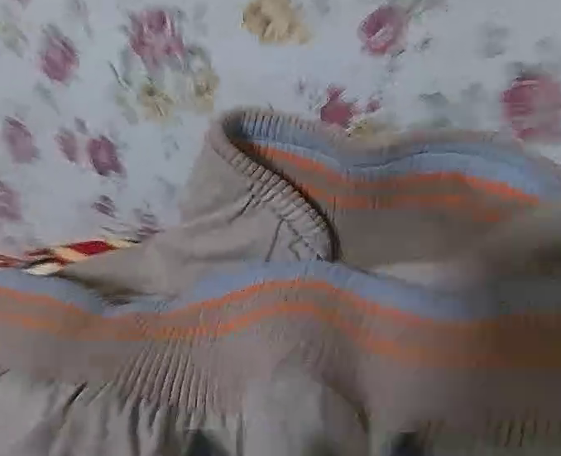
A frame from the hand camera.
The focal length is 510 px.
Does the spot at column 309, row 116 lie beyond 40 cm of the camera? no
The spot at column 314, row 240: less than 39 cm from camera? yes
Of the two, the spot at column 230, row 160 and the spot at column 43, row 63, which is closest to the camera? the spot at column 230, row 160
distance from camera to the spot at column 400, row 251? 18.1 cm
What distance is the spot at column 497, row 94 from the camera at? 16.3 cm
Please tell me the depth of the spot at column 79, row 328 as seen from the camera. 18.9 cm
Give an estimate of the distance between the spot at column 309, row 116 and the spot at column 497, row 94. 7.0 cm
